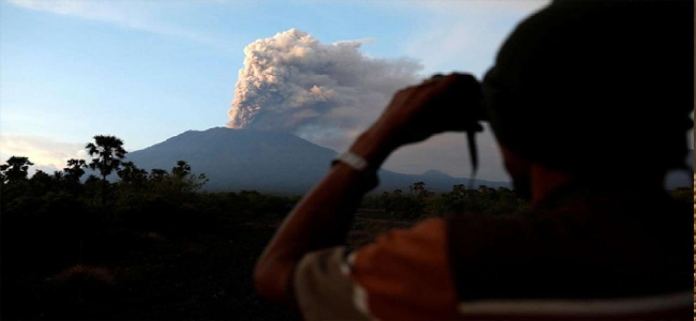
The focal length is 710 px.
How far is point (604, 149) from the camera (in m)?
0.857
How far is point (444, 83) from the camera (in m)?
0.977
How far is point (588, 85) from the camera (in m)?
0.835
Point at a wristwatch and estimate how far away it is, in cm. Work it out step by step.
Pixel: (359, 167)
Edges: (340, 154), (379, 183)
Span in the image = sqrt((379 - 340)^2 + (183 - 154)^2) = 49 px
Real span ≈ 6.5 cm
Distance = focal length * real span / span in the image = 710 * 6.5 / 49 = 94.2 cm
